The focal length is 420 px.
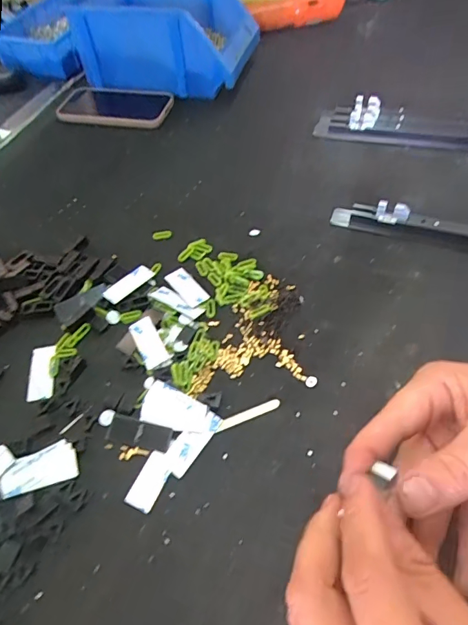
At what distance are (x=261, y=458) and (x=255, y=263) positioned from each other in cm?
18.5

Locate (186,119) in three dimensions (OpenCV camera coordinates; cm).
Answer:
(-6.7, -26.7, 57.7)

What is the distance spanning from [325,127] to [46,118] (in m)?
0.393

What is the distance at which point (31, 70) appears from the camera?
649 millimetres

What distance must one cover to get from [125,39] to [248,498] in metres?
0.575

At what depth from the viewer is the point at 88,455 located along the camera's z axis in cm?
30.5

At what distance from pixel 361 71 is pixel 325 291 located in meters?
0.706

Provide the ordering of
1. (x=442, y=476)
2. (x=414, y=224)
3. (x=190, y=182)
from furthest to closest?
1. (x=190, y=182)
2. (x=414, y=224)
3. (x=442, y=476)

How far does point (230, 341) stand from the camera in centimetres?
36.0

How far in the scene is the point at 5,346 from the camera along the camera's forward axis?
36.8cm

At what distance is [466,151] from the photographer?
1.608ft

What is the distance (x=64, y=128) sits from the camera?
57.3 centimetres

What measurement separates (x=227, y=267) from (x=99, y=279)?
4.92 inches

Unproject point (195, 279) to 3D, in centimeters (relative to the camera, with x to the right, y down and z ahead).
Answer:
(-3.7, -3.1, 39.9)

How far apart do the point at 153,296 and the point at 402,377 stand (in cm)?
22.2

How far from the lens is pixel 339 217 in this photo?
438 millimetres

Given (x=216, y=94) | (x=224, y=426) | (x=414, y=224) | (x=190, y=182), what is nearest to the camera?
(x=224, y=426)

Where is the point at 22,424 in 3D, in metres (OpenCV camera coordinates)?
(-0.166, 0.087, 0.320)

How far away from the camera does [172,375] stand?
13.24 inches

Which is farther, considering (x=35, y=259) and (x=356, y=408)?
(x=35, y=259)

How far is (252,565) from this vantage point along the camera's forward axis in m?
0.263

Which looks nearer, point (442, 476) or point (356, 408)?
point (442, 476)
